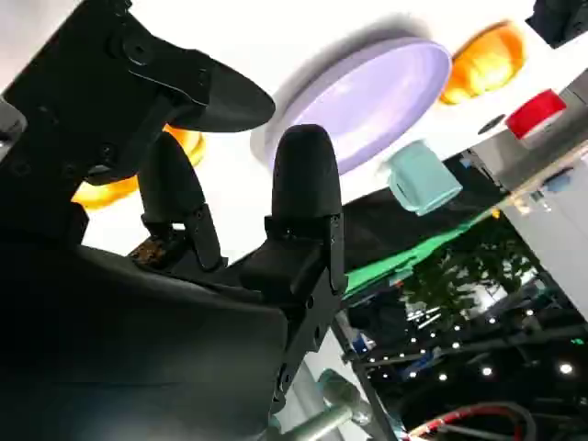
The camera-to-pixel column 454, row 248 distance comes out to 3.88 m.
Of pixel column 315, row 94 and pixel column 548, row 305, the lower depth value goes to pixel column 315, row 94.
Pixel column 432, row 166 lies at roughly 0.53 m from the camera.
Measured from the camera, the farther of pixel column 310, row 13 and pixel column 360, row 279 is pixel column 360, row 279.
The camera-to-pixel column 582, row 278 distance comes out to 2.17 m.
